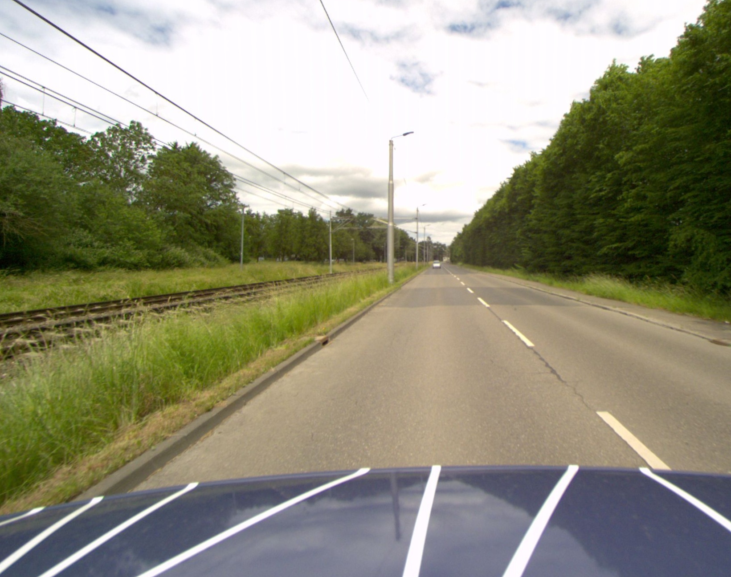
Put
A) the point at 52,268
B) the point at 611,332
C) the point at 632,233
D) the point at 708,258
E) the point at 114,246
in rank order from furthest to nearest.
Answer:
the point at 114,246
the point at 52,268
the point at 632,233
the point at 708,258
the point at 611,332

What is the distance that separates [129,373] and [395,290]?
16808 millimetres

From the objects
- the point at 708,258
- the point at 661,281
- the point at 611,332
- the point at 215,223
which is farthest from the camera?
the point at 215,223

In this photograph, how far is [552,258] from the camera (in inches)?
1170

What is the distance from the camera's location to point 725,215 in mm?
11858

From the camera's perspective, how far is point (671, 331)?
338 inches

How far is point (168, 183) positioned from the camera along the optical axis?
140 ft

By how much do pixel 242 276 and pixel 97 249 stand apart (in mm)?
9529

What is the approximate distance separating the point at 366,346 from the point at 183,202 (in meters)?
41.2

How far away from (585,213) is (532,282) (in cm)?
718

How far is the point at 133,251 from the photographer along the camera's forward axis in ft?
109

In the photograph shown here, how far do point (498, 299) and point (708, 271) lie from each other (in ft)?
25.8

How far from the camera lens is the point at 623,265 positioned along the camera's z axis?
68.2 ft

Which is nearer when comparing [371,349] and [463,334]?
[371,349]

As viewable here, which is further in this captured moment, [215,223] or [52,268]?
[215,223]

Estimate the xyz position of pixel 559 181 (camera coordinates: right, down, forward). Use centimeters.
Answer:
(1392, -763, 2662)

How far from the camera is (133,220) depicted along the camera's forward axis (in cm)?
3611

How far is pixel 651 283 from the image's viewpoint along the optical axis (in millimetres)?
16041

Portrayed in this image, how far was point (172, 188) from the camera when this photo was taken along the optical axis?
42.7m

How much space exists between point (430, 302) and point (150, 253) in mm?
28657

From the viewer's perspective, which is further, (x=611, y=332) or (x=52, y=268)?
(x=52, y=268)

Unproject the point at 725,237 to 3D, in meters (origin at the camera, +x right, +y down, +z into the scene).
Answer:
(12.76, -1.74, 12.25)

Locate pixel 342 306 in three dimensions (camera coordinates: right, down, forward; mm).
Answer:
(-538, 515, 12146)
